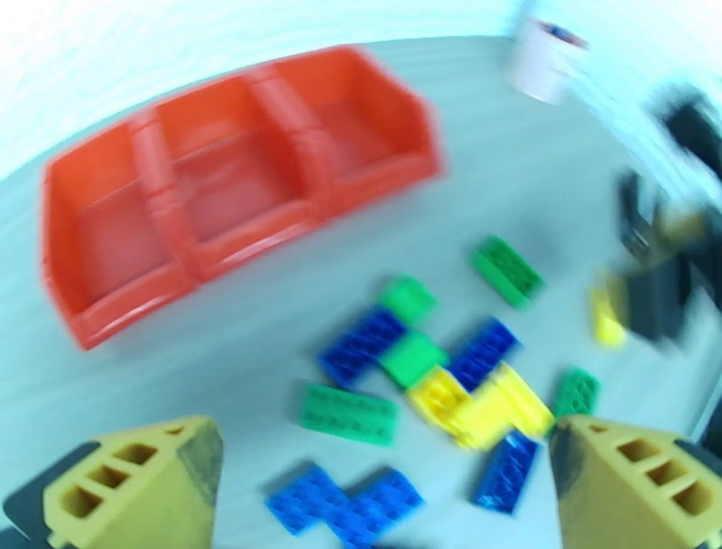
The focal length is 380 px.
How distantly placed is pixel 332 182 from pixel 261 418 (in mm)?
189

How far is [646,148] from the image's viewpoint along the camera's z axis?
1.717 feet

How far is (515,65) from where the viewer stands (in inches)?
20.01

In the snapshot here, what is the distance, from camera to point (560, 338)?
0.316 metres

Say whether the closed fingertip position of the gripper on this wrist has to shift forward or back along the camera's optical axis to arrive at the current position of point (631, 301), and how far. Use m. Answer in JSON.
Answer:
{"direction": "forward", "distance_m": 0.086}

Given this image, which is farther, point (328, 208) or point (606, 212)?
point (606, 212)

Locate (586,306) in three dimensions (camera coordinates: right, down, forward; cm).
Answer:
(21.1, 4.3, 33.8)

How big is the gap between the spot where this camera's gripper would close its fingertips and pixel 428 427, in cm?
19.1

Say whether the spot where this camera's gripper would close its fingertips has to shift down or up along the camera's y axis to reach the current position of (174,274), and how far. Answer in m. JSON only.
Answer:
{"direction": "up", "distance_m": 0.040}

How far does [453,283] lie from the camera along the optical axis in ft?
1.075

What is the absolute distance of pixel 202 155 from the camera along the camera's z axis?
0.356 m

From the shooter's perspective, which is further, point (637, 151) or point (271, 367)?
point (637, 151)

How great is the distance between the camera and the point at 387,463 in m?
0.245

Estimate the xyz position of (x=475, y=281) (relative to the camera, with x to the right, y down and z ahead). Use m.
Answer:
(0.088, 0.015, 0.333)

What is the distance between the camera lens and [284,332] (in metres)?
0.284

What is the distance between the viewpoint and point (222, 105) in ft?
1.085

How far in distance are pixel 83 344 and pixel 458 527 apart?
1.049 ft

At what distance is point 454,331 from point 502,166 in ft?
0.719

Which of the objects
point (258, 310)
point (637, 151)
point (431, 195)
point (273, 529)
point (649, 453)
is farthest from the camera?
point (637, 151)

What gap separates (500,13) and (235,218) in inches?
26.05

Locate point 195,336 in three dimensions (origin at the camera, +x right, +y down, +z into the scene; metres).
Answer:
(-0.145, 0.057, 0.270)

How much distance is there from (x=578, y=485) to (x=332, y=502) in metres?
0.189

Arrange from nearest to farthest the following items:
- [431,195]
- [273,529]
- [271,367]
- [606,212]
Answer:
[273,529], [271,367], [431,195], [606,212]

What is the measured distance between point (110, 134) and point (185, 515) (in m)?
0.340

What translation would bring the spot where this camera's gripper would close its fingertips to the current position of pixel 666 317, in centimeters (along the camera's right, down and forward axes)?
(15.8, -1.9, 6.9)

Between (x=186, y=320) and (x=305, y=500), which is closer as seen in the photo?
(x=305, y=500)

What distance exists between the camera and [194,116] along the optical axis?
1.046 feet
